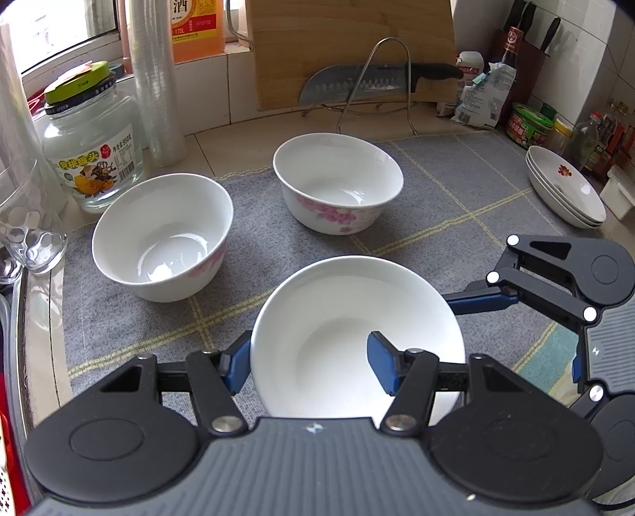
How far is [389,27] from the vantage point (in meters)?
0.298

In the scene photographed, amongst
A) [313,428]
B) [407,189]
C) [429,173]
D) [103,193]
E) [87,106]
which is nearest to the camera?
[313,428]

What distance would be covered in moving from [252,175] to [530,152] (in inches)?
16.63

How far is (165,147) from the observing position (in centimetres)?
29.2

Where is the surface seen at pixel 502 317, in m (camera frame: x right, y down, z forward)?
(0.170, 0.047, 0.225)

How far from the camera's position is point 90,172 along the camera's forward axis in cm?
21.2

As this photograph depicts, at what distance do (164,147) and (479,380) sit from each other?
35.5 centimetres

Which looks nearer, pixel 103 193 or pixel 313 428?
pixel 313 428

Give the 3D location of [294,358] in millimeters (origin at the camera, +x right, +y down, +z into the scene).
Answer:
(-10, 48, 150)

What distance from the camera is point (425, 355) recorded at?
10.0 centimetres

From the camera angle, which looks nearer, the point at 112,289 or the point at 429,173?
the point at 112,289

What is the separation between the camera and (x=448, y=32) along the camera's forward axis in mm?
339

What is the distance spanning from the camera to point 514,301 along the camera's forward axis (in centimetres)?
13.2

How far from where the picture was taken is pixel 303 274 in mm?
158

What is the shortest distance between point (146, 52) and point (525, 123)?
2.139 feet

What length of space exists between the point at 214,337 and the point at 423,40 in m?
0.477

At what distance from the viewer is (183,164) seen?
0.312 metres

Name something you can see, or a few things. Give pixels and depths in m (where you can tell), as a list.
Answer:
- plain white bowl [349, 318]: 0.168 m
- cutting board [349, 48]: 0.292 m
- glass mug [24, 222]
- grey mat [437, 206]: 0.302 m
- glass jar [91, 151]
